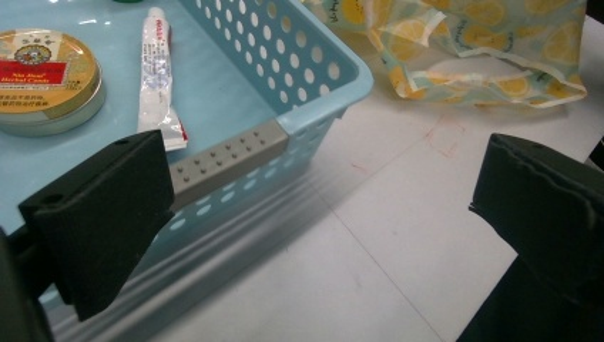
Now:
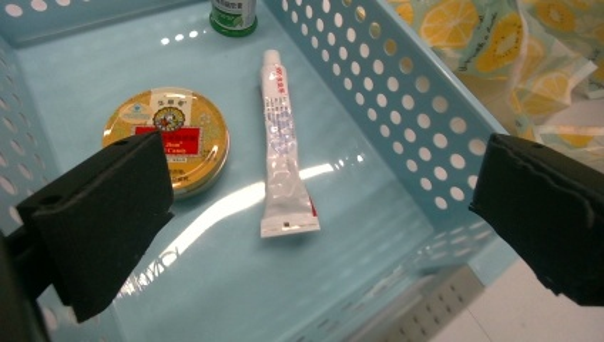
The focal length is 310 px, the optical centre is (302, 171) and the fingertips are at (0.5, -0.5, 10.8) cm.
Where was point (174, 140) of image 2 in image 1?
[37, 72]
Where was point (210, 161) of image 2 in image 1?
[74, 90]
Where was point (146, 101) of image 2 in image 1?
[8, 39]
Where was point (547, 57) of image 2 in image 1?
[397, 1]
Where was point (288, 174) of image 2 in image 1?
[160, 105]
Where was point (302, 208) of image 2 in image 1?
[172, 134]
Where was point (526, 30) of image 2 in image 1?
out of view
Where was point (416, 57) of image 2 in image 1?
out of view
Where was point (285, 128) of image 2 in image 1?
[160, 68]
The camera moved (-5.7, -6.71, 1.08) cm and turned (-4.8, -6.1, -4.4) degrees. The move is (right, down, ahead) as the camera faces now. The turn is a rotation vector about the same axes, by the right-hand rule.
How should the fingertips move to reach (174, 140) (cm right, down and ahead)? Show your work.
Match in image 1: (37, 72)
Lens distortion: small
Without the rotation = (37, 72) rotated by (4.8, 6.1, 4.4) degrees = (91, 34)
Shift in y = 34 - 140 = -106 px
Pixels from centre = 34 - 171 = -137 px
Depth = (focal length · move down - pixels from centre · move ahead) / shift = (310 · (-6.71) - (-137) · 1.08) / (-106) = (-2080.1 - (-147.96)) / (-106) = -1932.14 / (-106) = 18.2 cm
Right of the camera = (x - centre x) · depth / focal length = (174 - 302) · 18.2 / 310 = -7.5 cm
Down from the camera = (y - centre y) · depth / focal length = (140 - 171) · 18.2 / 310 = -1.8 cm
Offset = (right, down, depth) - fingertips = (-7.5, -1.8, 18.2) - (0.5, -0.5, 10.8) = (-8.0, -1.3, 7.4) cm
Between the fingers? no
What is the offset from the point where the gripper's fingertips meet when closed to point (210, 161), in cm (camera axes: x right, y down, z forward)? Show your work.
Match in image 1: (74, 90)
Lens distortion: small
Without the rotation = (74, 90) rotated by (4.8, 6.1, 4.4) degrees = (123, 53)
Shift in y = 53 - 161 = -108 px
Pixels from centre = 53 - 171 = -118 px
Depth = (focal length · move down - pixels from centre · move ahead) / shift = (310 · (-6.71) - (-118) · 1.08) / (-108) = (-2080.1 - (-127.44)) / (-108) = -1952.66 / (-108) = 18.1 cm
Right of the camera = (x - centre x) · depth / focal length = (210 - 302) · 18.1 / 310 = -5.4 cm
Down from the camera = (y - centre y) · depth / focal length = (161 - 171) · 18.1 / 310 = -0.6 cm
Offset = (right, down, depth) - fingertips = (-5.4, -0.6, 18.1) - (0.5, -0.5, 10.8) = (-5.9, -0.1, 7.3) cm
Between the fingers? no
